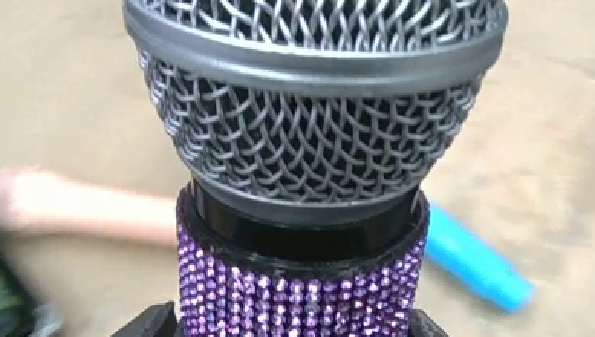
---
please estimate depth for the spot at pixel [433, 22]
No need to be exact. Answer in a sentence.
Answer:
The camera sees the spot at pixel [433, 22] at a depth of 75 mm.
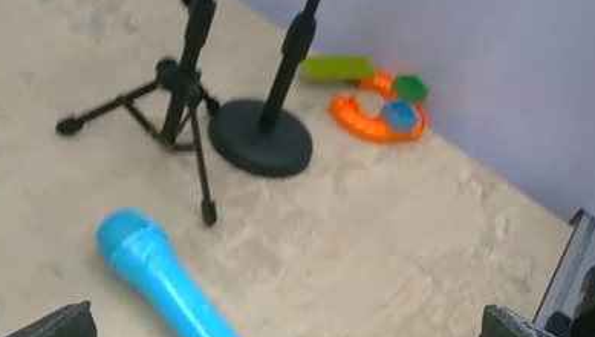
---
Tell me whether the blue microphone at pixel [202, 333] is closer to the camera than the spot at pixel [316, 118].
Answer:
yes
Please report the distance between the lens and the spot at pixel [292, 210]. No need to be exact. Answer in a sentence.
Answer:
The z-distance from the camera to the spot at pixel [292, 210] is 629 mm.
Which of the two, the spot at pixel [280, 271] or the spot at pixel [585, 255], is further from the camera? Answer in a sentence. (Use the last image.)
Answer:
In terms of distance to the camera, between the spot at pixel [280, 271] and the spot at pixel [585, 255] the larger belongs to the spot at pixel [585, 255].
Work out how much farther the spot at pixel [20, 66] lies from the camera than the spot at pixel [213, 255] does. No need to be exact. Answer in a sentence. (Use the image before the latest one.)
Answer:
The spot at pixel [20, 66] is more remote from the camera than the spot at pixel [213, 255] by 473 mm.
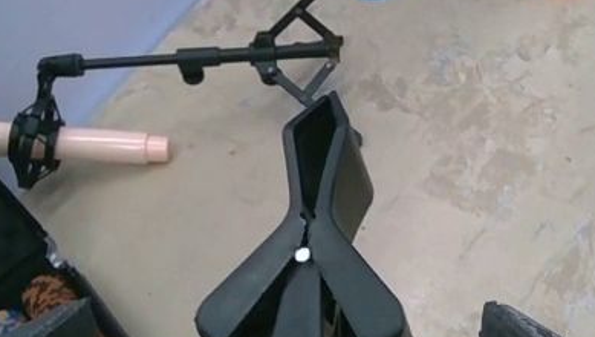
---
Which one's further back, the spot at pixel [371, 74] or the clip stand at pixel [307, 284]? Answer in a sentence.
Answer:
Between the spot at pixel [371, 74] and the clip stand at pixel [307, 284], the greater distance from the camera belongs to the spot at pixel [371, 74].
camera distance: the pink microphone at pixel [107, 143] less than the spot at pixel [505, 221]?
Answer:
no
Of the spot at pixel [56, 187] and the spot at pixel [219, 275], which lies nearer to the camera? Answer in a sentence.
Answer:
Depth-wise, of the spot at pixel [56, 187] and the spot at pixel [219, 275], the nearer is the spot at pixel [219, 275].
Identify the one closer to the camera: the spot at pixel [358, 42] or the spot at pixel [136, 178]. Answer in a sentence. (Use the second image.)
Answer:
Out of the spot at pixel [358, 42] and the spot at pixel [136, 178], closest to the camera is the spot at pixel [136, 178].
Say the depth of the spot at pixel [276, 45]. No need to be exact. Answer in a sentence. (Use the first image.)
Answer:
The estimated depth of the spot at pixel [276, 45] from the camera is 74 mm.
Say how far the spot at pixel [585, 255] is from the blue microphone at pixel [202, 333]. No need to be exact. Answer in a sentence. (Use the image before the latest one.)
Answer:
Between the spot at pixel [585, 255] and the blue microphone at pixel [202, 333], the distance is 479 mm.
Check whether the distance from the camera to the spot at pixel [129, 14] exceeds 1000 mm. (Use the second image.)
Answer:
no
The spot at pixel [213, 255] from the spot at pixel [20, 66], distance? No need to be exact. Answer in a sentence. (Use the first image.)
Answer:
As the crow flies, the spot at pixel [213, 255] to the spot at pixel [20, 66] is 531 mm.
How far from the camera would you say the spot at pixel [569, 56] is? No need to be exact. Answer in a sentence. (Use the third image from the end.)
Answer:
The camera sees the spot at pixel [569, 56] at a depth of 597 mm.
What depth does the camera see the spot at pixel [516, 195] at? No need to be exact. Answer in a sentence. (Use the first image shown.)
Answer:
In camera coordinates, the spot at pixel [516, 195] has a depth of 510 mm.
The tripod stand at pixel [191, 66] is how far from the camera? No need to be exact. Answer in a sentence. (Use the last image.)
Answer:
The distance from the camera to the tripod stand at pixel [191, 66] is 624 mm.
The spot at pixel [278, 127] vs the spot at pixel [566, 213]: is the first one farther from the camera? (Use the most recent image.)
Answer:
yes
